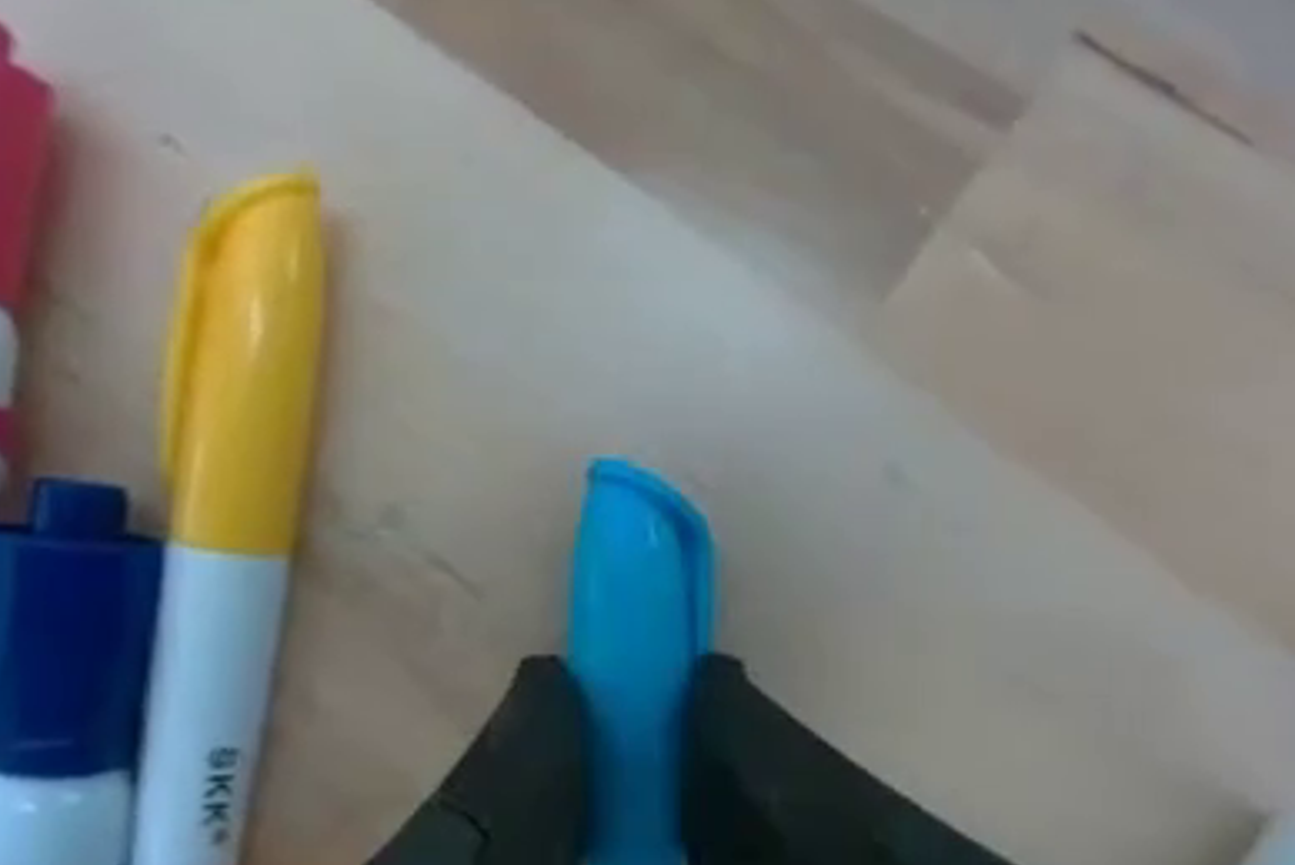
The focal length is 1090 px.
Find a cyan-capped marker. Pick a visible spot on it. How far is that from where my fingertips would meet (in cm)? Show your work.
Where the fingertips would meet: pixel (630, 696), depth: about 10.9 cm
Cyan-capped marker: pixel (642, 552), depth: about 10.5 cm
Ahead = object depth - fingertip depth = 10.5 - 10.9 = -0.4 cm
Right of the fingertips: about 0.1 cm
Down from the fingertips: about -1.5 cm
Total distance = sqrt(ahead^2 + right^2 + down^2) = sqrt((-0.4)^2 + 0.1^2 + (-1.5)^2) = 1.6 cm
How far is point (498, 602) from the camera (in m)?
0.116
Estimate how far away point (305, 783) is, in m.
0.118
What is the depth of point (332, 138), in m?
0.117
